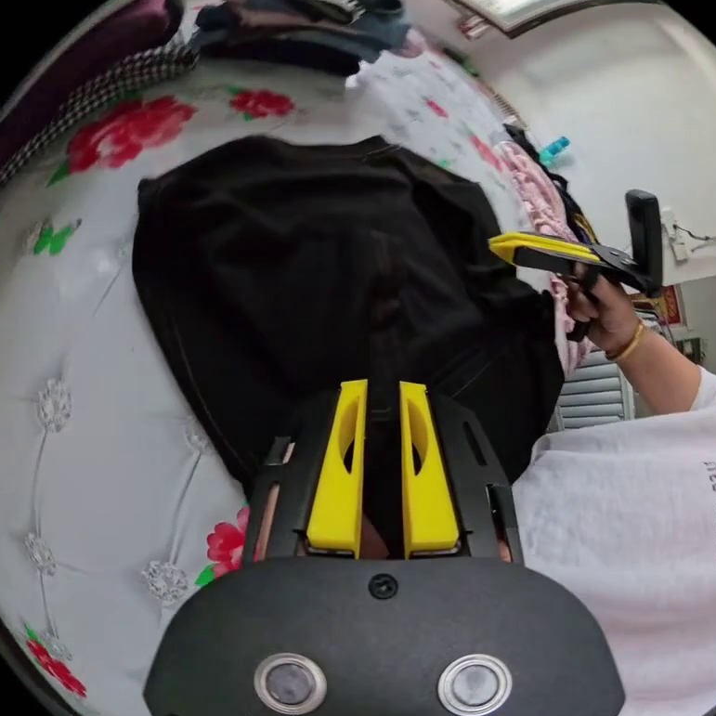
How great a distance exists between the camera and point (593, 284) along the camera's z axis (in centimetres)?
18.2

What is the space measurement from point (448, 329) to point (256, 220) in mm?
192

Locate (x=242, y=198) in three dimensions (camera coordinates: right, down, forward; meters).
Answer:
(-0.090, -0.122, 0.171)

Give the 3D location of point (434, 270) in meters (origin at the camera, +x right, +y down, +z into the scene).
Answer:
(0.078, -0.093, 0.260)

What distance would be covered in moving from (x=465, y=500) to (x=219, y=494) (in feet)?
0.483

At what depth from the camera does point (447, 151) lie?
0.379 metres

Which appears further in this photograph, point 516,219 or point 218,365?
point 516,219

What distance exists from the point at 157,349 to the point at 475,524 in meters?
0.183

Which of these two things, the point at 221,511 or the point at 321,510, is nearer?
the point at 321,510

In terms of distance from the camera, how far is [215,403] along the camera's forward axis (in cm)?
14.1

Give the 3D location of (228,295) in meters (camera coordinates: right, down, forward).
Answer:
(-0.080, -0.039, 0.150)

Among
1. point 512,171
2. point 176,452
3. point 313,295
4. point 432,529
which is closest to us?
point 432,529

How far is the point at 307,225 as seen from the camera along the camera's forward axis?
0.636 ft

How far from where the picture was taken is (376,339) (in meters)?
0.203

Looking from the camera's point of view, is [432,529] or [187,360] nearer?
[432,529]

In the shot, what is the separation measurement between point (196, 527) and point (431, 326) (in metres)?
0.245

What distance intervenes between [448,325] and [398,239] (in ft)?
0.323

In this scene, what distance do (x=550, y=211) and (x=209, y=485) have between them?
89.5cm

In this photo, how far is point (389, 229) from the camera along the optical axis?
23.9 centimetres

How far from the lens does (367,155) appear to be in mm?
246

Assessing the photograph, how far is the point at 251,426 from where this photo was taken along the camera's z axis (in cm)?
14.8

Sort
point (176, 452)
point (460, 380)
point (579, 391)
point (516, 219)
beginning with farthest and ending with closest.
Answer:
point (579, 391)
point (516, 219)
point (460, 380)
point (176, 452)

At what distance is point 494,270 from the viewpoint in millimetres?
294
